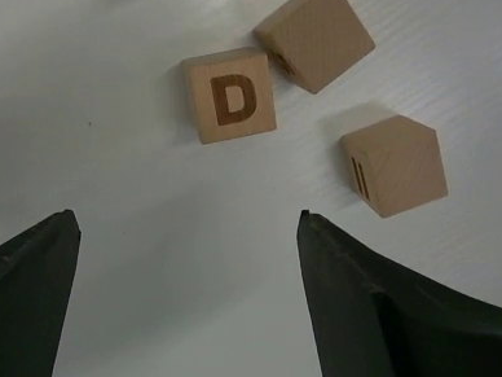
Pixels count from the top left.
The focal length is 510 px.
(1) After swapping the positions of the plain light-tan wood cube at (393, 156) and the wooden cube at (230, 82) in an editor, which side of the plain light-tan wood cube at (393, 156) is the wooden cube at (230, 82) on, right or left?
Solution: right
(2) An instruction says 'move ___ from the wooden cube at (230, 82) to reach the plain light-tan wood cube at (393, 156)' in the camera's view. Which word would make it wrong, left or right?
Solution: left
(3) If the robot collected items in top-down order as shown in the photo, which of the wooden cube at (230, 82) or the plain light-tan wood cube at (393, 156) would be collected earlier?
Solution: the wooden cube
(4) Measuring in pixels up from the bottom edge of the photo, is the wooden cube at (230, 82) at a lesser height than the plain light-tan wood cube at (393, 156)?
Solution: no
